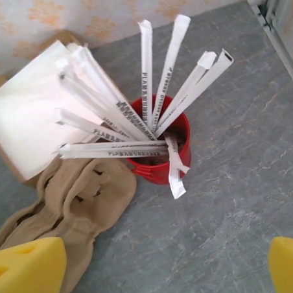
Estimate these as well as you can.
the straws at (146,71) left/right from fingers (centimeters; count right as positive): -2.4
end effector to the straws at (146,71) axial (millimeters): 245
